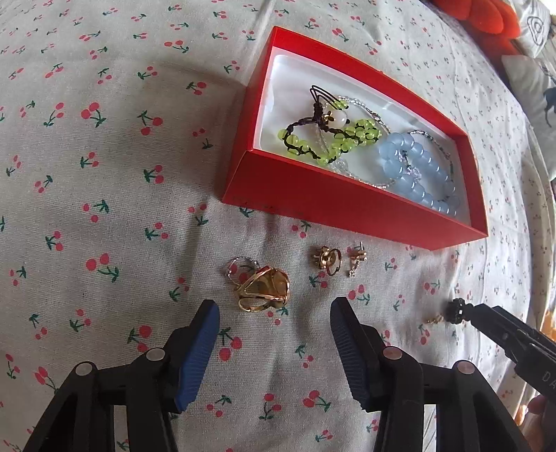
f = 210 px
larger camera distance the point at (340,218) or the point at (185,371): point at (340,218)
nearest to cam (the point at (431,345)|the point at (149,208)): point at (149,208)
viewer distance to the point at (179,45) (meters): 0.133
